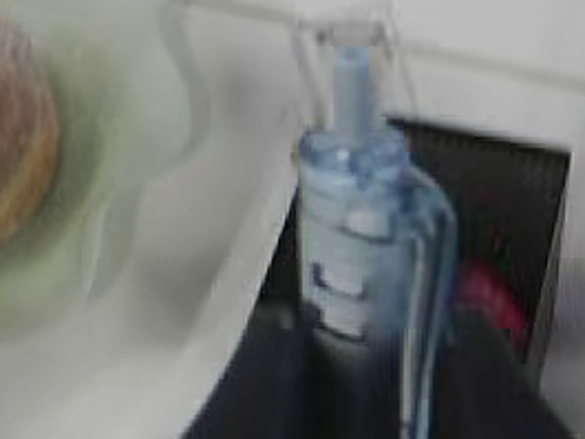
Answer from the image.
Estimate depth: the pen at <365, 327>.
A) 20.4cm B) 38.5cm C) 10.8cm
C) 10.8cm
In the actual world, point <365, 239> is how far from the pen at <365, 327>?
1.0cm.
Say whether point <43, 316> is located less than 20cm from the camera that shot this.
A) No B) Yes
A) No
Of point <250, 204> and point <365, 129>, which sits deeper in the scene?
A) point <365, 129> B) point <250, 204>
B) point <250, 204>
